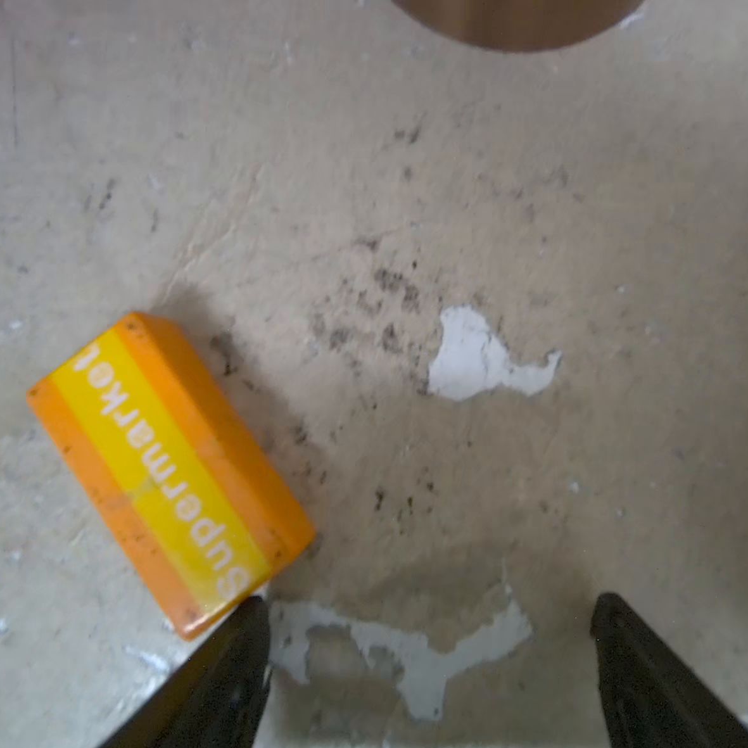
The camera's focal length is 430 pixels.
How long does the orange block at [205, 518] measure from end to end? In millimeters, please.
Estimated 57 millimeters.

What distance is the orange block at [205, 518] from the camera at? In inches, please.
3 inches or so.

